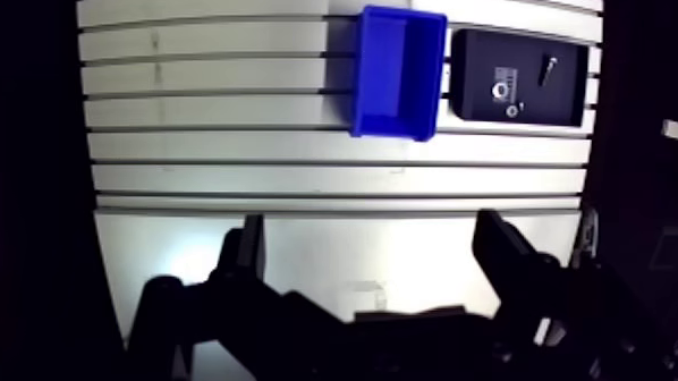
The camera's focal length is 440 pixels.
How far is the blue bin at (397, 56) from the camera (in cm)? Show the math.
True size: about 10.9 cm
Edges: (353, 70), (442, 78)
Size in pixels = sqrt((442 - 353)^2 + (78 - 70)^2) = 89 px
Distance = focal length * true size / size in pixels = 440 * 10.9 / 89 = 53.9 cm
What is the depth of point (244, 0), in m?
0.54
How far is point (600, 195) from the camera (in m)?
1.64
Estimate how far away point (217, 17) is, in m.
0.56
